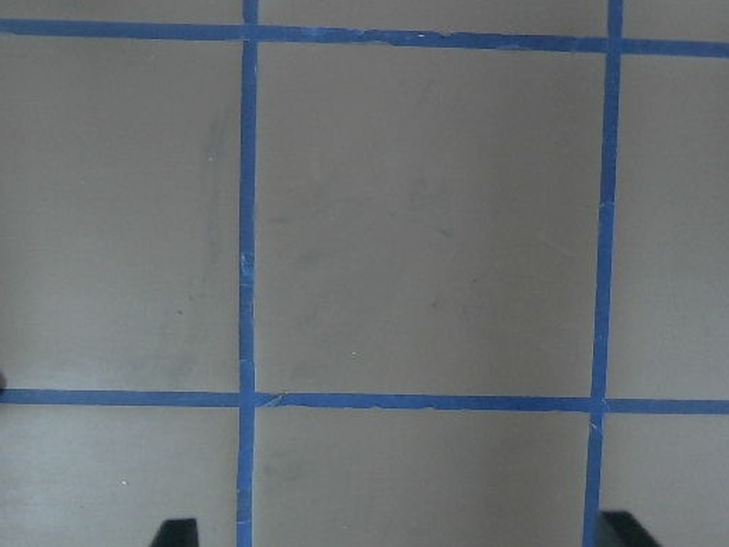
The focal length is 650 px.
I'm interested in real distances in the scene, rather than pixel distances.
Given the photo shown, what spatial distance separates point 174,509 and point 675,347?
1.171ft

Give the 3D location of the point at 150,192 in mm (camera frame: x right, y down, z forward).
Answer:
(-139, -53, 421)

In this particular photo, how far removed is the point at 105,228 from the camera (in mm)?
420

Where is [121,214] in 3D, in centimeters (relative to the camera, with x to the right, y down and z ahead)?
(-15.8, -3.8, 42.0)

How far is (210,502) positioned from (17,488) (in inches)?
5.08

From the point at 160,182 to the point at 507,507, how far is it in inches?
12.57

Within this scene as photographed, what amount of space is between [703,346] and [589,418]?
0.09 meters

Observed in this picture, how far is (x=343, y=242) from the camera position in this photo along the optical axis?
0.43m

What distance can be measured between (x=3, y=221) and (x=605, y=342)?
40.5cm

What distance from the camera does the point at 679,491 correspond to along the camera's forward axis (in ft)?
1.48

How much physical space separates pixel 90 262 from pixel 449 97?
0.847 ft

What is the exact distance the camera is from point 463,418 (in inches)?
17.33

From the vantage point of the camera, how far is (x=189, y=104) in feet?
1.38

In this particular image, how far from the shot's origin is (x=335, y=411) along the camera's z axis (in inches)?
17.11

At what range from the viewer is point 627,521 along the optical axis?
0.14m

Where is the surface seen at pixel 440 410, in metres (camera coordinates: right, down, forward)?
(0.051, 0.093, 0.439)

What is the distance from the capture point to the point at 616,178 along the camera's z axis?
440 mm

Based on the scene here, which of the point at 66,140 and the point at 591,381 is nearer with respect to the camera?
the point at 66,140

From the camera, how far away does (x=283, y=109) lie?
1.391 ft

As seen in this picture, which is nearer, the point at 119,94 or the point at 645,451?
the point at 119,94
